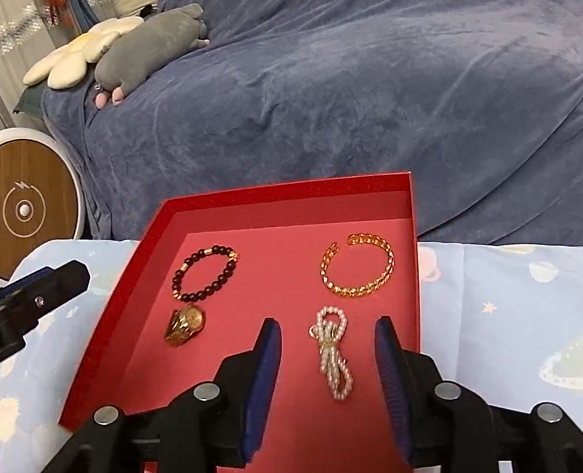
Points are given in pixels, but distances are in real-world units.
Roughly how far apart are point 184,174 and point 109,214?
42.9 centimetres

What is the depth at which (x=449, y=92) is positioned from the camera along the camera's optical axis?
54.5 centimetres

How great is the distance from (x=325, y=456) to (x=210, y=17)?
136.3 centimetres

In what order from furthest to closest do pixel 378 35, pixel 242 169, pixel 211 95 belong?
1. pixel 242 169
2. pixel 211 95
3. pixel 378 35

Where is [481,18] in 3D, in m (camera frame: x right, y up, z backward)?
(0.426, 0.511, -0.592)

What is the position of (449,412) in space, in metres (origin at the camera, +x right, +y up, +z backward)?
(0.035, -0.041, -0.066)

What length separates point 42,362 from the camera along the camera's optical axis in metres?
0.300

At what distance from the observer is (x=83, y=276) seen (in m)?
0.170

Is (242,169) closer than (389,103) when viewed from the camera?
No

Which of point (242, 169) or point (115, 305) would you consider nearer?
point (115, 305)

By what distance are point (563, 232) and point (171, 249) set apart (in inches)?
27.95

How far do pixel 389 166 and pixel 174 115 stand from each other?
53.7 cm

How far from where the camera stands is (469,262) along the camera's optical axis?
0.771 ft

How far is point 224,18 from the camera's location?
1.068m

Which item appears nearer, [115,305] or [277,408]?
[277,408]

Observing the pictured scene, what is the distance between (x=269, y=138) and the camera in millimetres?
750

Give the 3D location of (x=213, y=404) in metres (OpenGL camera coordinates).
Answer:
(-0.020, -0.041, -0.075)

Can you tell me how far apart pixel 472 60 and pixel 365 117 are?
24.3 cm

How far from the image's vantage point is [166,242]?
33.4 centimetres

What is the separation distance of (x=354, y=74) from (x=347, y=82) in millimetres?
21

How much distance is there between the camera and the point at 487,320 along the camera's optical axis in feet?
0.651

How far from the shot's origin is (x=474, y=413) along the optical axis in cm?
6.3

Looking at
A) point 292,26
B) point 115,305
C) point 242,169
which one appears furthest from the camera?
point 292,26
